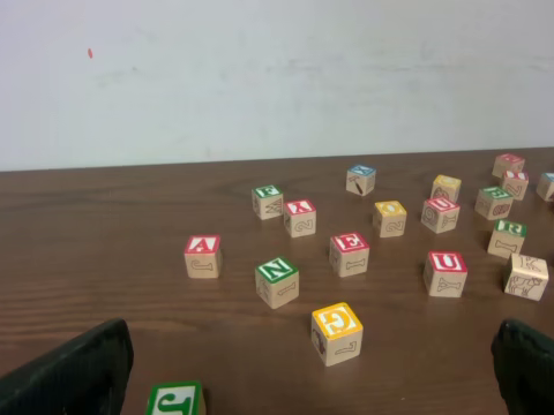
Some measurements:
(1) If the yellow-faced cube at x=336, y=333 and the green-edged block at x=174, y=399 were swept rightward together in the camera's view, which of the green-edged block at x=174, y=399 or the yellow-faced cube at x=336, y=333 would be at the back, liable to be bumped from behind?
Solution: The green-edged block
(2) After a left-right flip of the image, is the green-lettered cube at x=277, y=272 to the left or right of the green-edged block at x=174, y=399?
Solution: Left
